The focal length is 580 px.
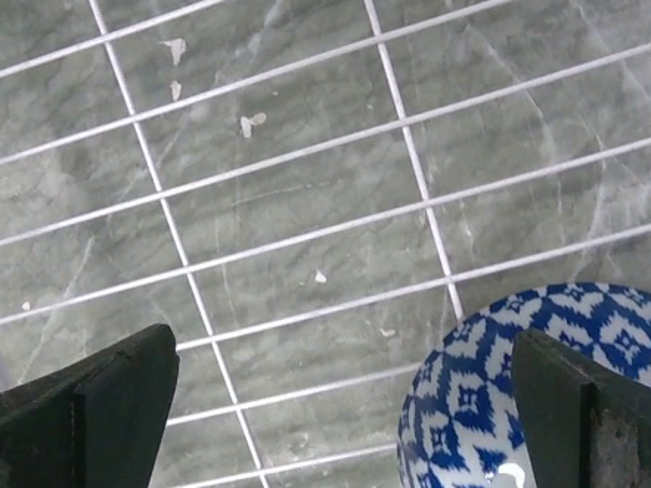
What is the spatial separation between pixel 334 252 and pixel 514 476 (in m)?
0.12

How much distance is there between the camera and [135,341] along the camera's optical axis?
131 millimetres

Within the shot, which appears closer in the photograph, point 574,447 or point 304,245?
point 574,447

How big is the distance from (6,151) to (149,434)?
0.18 metres

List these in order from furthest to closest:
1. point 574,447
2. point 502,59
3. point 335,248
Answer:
point 335,248, point 502,59, point 574,447

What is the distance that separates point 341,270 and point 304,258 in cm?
1.6

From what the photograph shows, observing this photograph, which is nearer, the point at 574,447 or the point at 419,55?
the point at 574,447

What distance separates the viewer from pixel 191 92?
0.785 ft

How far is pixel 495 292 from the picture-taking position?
0.753 feet

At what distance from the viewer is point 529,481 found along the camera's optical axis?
0.479ft

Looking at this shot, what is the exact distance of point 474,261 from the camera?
22.9 cm

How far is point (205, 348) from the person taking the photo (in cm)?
25.4

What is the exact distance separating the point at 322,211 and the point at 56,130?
0.384 feet

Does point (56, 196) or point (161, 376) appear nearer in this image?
point (161, 376)

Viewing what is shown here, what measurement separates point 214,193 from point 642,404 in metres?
0.19

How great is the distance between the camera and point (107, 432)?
4.29 inches

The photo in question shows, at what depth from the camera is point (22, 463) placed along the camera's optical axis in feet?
0.27

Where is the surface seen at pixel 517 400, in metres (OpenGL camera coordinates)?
(0.047, -0.038, -0.137)

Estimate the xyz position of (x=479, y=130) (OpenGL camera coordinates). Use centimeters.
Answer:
(5.9, 4.4, -22.2)

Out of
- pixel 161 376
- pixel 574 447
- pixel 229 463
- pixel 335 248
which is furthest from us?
pixel 229 463

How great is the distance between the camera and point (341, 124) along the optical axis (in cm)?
23.1

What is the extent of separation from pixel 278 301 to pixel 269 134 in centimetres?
6.8

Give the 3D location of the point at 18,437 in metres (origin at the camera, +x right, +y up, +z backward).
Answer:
(-0.043, -0.027, -0.082)
